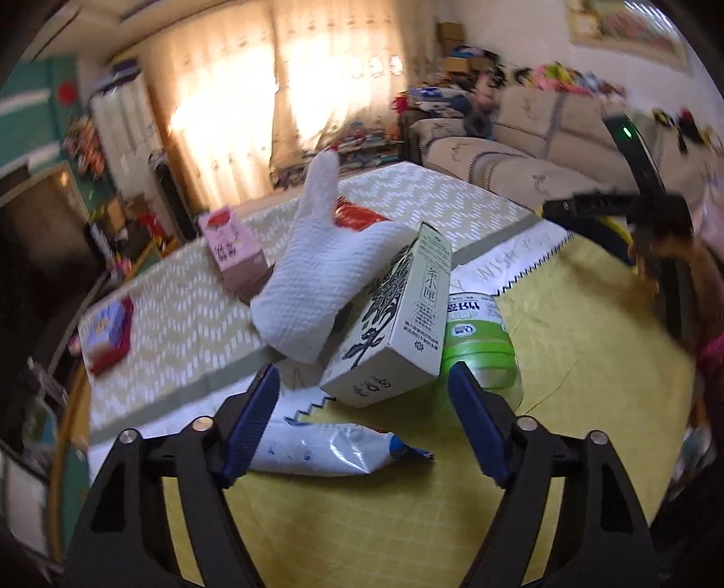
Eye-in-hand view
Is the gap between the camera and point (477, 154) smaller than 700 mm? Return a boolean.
False

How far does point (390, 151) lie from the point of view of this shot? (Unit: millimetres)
About 2352 mm.

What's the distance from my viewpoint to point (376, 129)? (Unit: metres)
About 2.446 m.

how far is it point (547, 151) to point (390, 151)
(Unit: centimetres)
About 144.1 cm.

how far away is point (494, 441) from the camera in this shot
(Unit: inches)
About 2.6 in.

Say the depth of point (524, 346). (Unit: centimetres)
About 18.5 cm.

